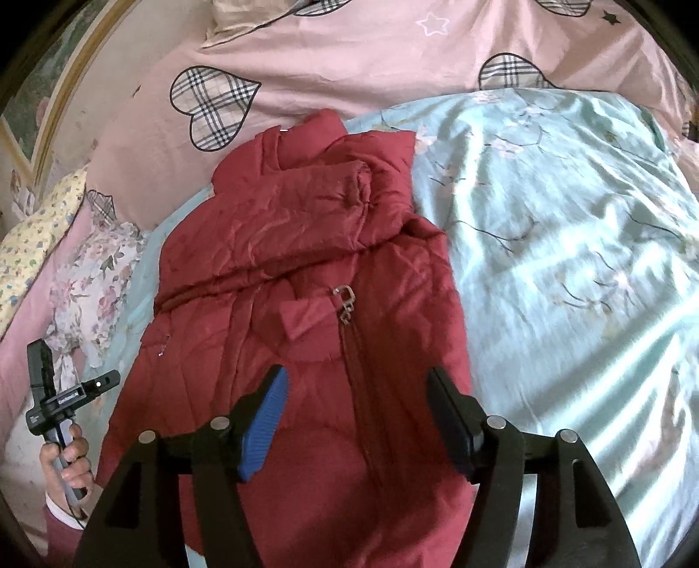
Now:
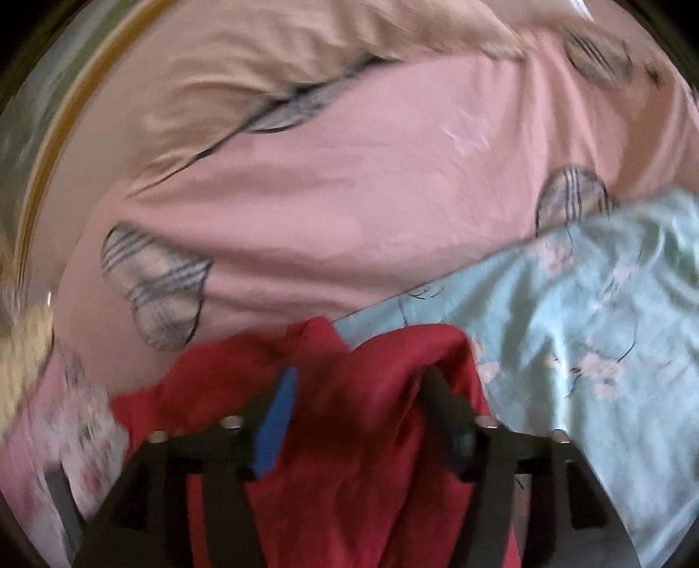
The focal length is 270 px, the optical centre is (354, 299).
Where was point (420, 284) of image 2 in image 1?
[395, 103]
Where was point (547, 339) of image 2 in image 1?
[468, 125]
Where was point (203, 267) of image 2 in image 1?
[252, 88]
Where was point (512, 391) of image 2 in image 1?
[443, 148]
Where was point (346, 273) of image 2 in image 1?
[348, 91]
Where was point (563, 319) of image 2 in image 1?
[483, 122]
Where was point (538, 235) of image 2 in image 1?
[481, 89]
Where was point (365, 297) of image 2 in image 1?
[359, 108]
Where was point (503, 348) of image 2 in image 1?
[439, 130]
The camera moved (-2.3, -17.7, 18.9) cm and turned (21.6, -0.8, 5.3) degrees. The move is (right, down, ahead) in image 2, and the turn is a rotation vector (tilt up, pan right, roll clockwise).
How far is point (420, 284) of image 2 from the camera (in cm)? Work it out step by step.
In image 1: (395, 103)
Lens distortion: too large to triangulate
Depth ≈ 31.4 cm
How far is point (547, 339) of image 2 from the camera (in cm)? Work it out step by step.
In image 1: (468, 125)
Lens distortion: too large to triangulate
Depth ≈ 20.6 cm
